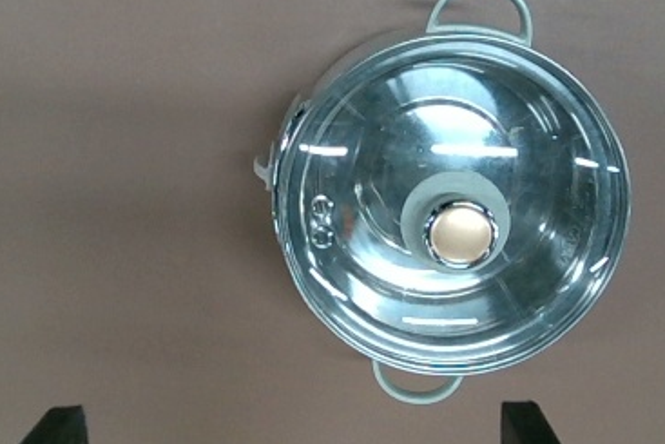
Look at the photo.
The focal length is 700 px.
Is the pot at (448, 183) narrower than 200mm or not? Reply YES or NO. NO.
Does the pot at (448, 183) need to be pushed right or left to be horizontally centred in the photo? Left.
